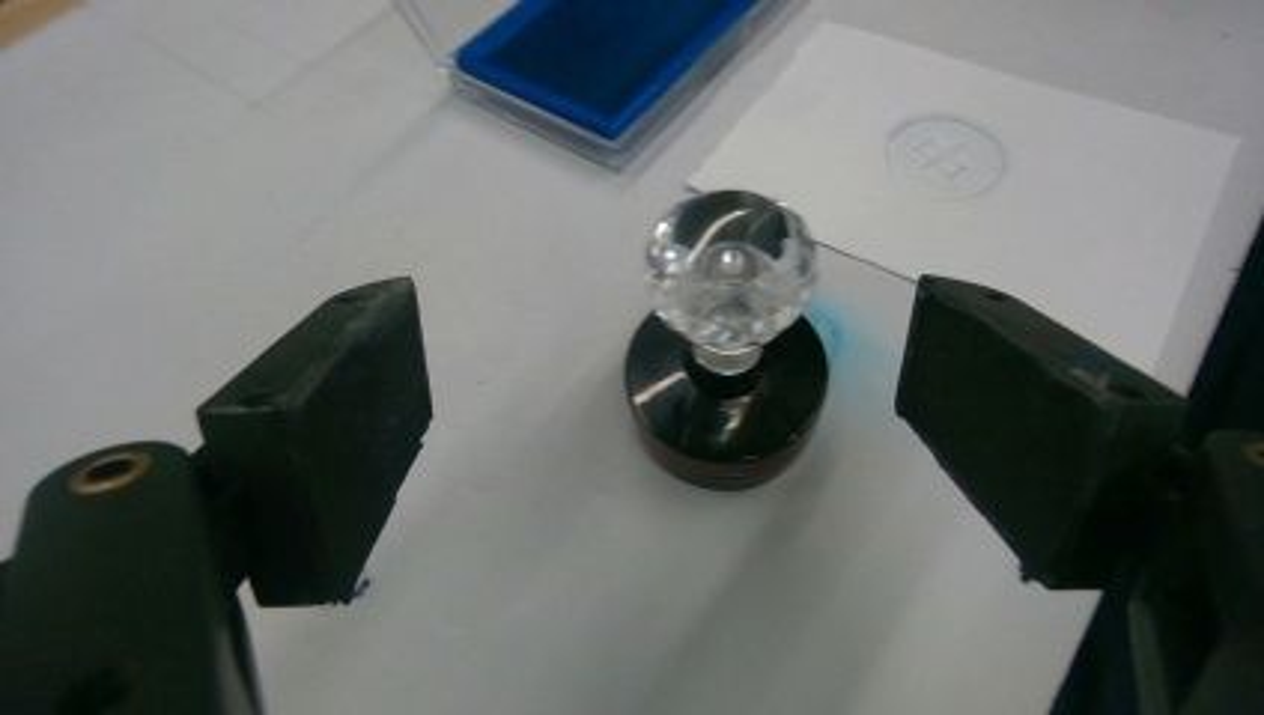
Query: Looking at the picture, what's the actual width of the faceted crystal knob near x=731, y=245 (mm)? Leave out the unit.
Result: 32
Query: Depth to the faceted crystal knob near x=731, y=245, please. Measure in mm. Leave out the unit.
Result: 123
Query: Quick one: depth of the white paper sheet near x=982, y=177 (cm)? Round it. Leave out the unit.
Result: 22
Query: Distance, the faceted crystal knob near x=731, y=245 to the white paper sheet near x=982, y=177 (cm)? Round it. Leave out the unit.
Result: 14
